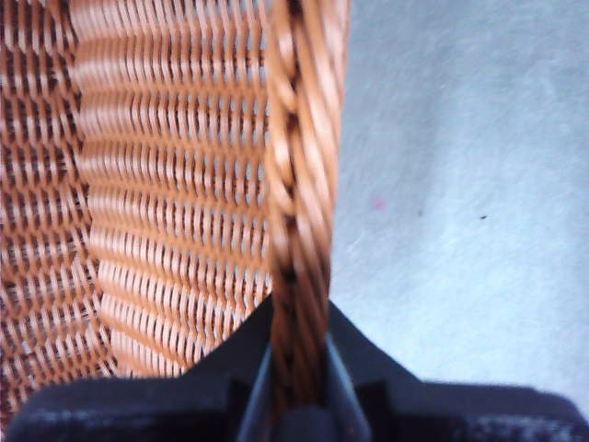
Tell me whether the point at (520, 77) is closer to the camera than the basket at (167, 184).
nope
